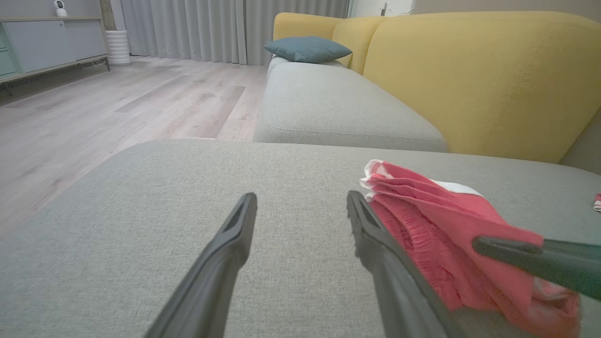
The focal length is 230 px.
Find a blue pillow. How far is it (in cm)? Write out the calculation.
Pixel: (312, 49)
Endpoints: (266, 49), (350, 49)
Size in the image = 350 - 266 = 84 px
True size ≈ 60.7 cm
Distance from the camera = focal length · true size / size in the image = 230 · 60.7 / 84 = 166.2 cm
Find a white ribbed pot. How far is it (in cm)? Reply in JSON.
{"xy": [119, 59], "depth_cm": 256.7}
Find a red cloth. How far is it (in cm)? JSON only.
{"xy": [435, 218], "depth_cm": 16.8}
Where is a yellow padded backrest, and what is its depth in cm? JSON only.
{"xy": [493, 72], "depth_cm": 56.6}
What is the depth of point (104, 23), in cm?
239.0
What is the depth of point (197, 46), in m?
3.249
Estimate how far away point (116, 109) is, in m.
1.471
